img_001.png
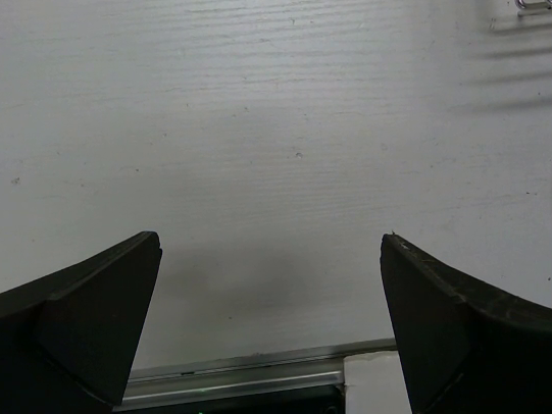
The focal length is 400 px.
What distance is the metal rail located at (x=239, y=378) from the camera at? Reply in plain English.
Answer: Roughly 0.274 m.
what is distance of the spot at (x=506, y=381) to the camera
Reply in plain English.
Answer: Close to 0.065 m.
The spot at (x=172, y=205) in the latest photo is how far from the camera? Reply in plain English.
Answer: The depth is 0.246 m.
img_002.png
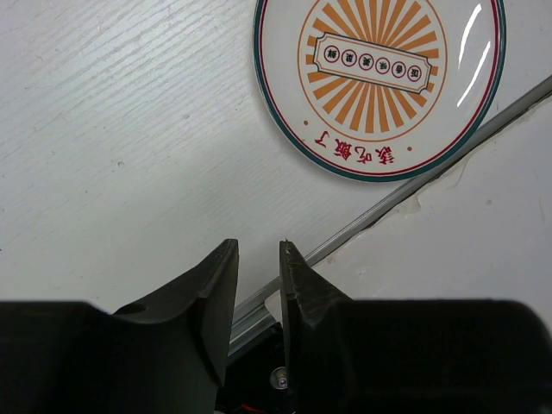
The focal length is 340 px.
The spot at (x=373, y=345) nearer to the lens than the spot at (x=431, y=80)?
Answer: Yes
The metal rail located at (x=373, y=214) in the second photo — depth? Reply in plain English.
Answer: The depth is 0.258 m.
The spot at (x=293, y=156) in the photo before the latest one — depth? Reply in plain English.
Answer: I'd say 0.245 m.
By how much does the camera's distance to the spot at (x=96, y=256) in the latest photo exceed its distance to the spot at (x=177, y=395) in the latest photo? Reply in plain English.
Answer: I'd say 0.162 m.
